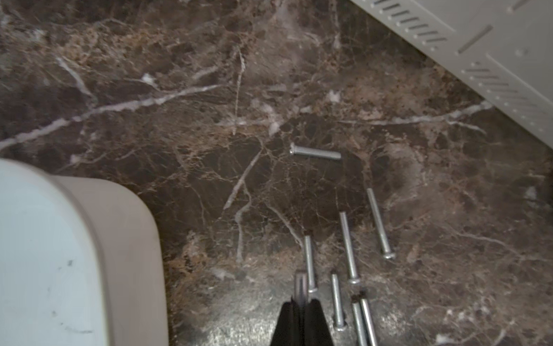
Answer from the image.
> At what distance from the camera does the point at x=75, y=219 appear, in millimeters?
Approx. 103 millimeters
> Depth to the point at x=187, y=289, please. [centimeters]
Approx. 16.5 centimeters
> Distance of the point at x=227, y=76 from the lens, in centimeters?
Approx. 16.4 centimeters
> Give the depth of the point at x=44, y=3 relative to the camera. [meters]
Approx. 0.180 meters
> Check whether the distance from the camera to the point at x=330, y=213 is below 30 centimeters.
Yes
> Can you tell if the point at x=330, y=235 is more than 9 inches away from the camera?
No
